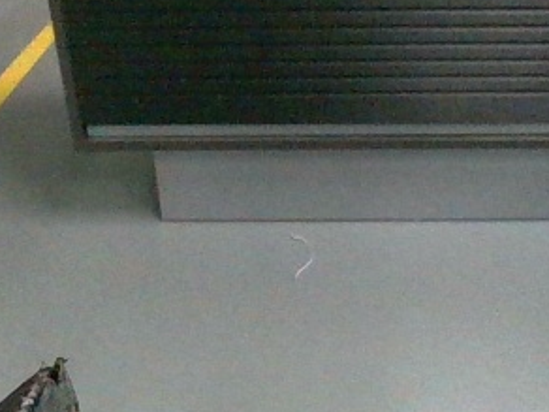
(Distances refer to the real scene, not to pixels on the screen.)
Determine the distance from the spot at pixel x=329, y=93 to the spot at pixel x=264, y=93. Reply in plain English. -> The segment joining the spot at pixel x=329, y=93 and the spot at pixel x=264, y=93 has a length of 86 millimeters.
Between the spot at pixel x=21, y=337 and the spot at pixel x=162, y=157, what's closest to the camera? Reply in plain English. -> Comparing the spot at pixel x=21, y=337 with the spot at pixel x=162, y=157, the nearer to the camera is the spot at pixel x=21, y=337.
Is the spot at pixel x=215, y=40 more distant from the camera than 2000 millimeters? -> No.
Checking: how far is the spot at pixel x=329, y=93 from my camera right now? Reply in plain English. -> As far as I can tell, the spot at pixel x=329, y=93 is 989 millimeters from the camera.
